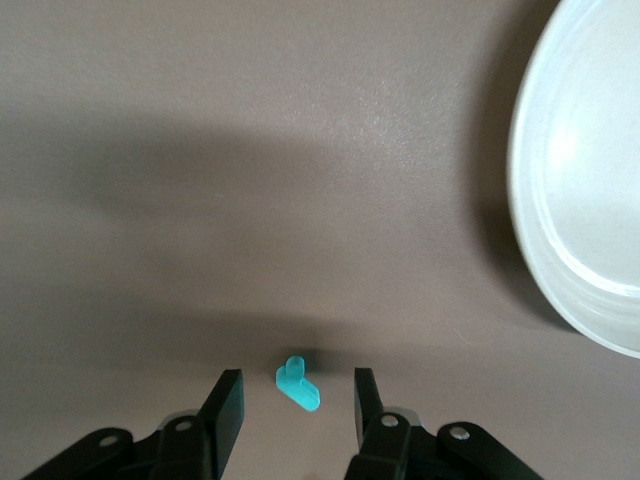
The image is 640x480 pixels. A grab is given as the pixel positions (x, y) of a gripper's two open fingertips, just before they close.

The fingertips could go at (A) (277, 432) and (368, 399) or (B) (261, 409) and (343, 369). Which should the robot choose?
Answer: B

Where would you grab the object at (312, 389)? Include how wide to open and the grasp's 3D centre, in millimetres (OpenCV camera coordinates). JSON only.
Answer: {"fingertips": [[263, 398], [332, 367]], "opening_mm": 38, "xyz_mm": [-13, 69, 193]}

